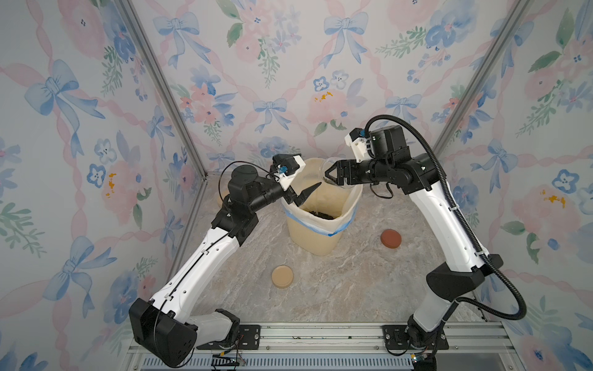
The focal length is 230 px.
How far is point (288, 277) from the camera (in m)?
0.867
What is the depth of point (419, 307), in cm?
63.3
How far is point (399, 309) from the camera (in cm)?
81.9
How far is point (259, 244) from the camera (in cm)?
97.5
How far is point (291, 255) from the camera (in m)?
0.946
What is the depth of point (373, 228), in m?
1.027
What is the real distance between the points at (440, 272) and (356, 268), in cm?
41.1
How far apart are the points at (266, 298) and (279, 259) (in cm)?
15.5
